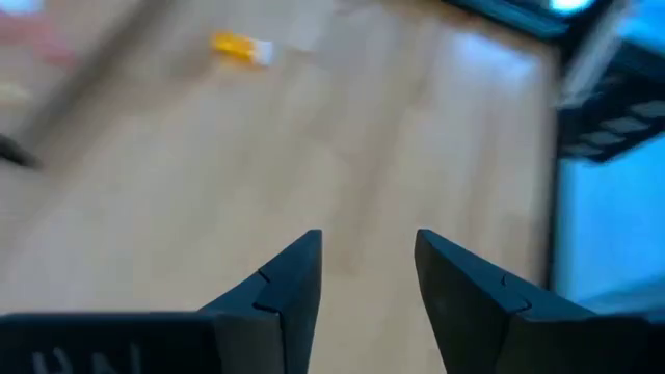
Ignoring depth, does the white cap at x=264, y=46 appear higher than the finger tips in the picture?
yes
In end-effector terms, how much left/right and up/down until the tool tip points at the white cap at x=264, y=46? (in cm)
left by 10.1 cm, up by 8.2 cm
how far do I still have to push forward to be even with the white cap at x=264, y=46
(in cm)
about 36.6 cm
